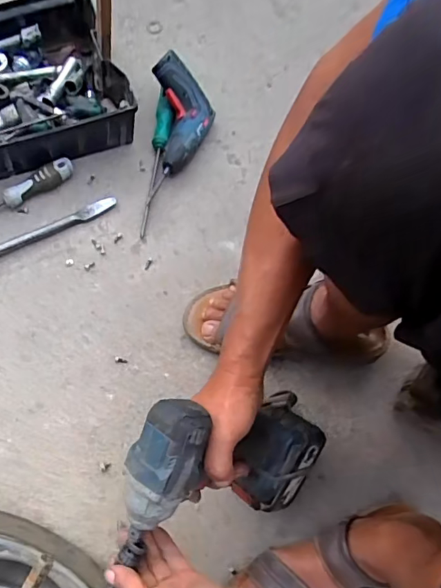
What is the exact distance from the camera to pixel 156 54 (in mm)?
775

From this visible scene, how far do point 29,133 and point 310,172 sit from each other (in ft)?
1.65

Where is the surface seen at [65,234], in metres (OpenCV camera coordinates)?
(-0.227, -0.080, 0.654)

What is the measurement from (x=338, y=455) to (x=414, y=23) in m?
0.52

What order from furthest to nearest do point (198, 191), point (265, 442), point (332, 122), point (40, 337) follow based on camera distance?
point (198, 191)
point (40, 337)
point (265, 442)
point (332, 122)

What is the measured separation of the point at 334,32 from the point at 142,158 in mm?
357

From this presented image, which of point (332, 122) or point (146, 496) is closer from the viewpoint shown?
point (332, 122)

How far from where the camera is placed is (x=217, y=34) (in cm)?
81.0

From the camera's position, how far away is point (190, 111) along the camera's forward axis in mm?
715

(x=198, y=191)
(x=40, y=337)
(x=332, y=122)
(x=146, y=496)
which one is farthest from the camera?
(x=198, y=191)

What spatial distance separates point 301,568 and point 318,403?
0.21m

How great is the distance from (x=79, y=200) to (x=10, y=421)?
1.099 feet

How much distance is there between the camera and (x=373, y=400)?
26.04 inches

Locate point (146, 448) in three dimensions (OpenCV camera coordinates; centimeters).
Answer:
(-6.6, 13.8, 38.5)

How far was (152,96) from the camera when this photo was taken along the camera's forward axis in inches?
29.97

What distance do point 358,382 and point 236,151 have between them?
37.7cm

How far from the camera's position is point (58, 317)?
0.61m

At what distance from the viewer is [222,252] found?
0.70 m

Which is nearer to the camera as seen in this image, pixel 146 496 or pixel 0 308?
pixel 146 496

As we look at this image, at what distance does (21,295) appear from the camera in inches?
24.21

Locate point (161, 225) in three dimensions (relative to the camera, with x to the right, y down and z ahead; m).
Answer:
(-0.094, -0.092, 0.701)

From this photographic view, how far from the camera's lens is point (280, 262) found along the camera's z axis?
428 millimetres
